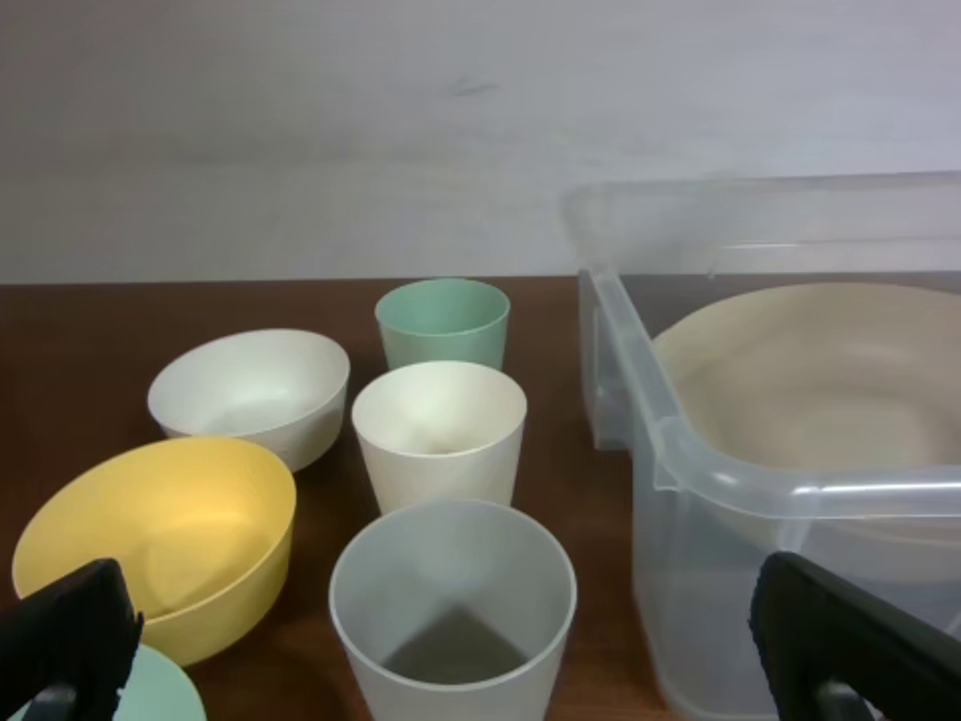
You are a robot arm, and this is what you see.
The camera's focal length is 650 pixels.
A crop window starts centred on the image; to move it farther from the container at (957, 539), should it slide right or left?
left

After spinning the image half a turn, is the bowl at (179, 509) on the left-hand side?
no

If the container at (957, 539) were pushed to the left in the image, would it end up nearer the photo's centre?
yes

